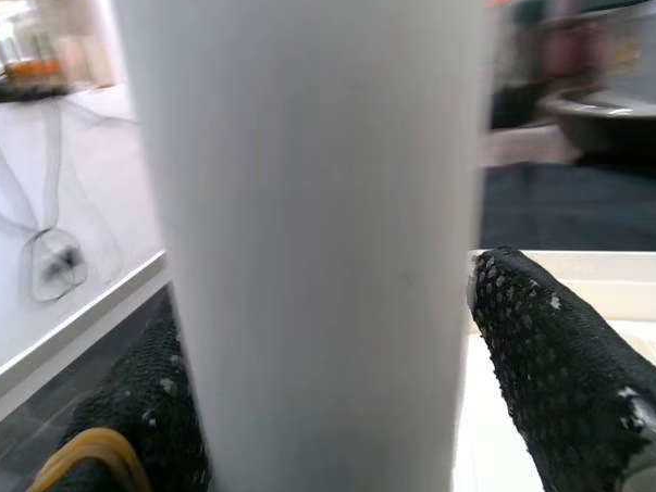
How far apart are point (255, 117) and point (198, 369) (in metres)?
0.036

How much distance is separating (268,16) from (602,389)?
0.207ft

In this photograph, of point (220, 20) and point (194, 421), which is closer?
point (220, 20)

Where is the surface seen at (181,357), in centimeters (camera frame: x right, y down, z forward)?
(-2.2, 1.7, 6.5)

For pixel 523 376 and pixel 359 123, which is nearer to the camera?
pixel 359 123

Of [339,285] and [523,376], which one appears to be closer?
[339,285]

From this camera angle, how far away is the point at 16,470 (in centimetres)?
23.9

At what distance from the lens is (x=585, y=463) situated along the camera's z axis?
62mm

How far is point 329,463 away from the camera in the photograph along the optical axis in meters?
0.060

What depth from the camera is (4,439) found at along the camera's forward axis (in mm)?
260

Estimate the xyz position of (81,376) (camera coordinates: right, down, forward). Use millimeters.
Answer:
(-178, 94, 312)

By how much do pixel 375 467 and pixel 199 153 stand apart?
4.8cm

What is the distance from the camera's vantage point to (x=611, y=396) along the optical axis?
5.9 centimetres

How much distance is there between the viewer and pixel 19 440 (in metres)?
0.259

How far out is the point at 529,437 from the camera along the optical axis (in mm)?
74

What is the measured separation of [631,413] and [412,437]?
28 mm

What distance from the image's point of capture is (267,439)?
60 millimetres

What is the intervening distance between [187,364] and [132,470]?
0.015 metres

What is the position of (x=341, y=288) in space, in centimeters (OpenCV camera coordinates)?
(0.2, 0.5, 5.4)

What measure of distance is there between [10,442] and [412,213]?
1.025 feet

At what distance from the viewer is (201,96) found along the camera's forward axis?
48 millimetres
